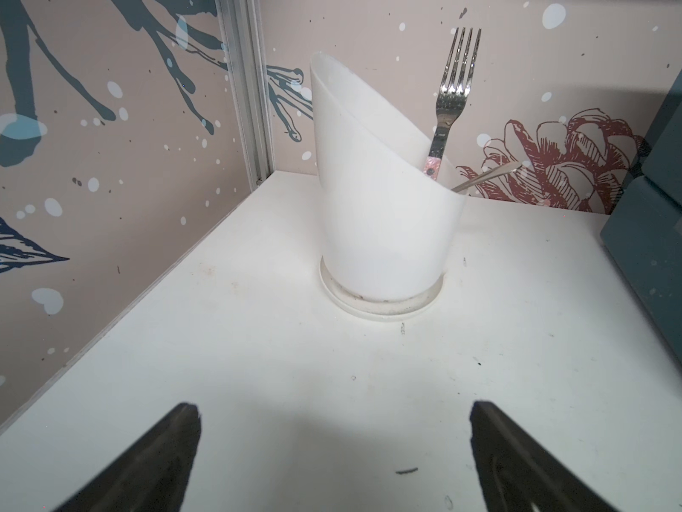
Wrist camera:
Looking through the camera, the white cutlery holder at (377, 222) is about 17.9 centimetres away.
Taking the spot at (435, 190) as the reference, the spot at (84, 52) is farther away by 8.2 centimetres.
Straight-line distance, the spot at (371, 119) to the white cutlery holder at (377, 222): 10.5 centimetres.
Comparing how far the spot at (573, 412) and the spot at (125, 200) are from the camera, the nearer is the spot at (573, 412).
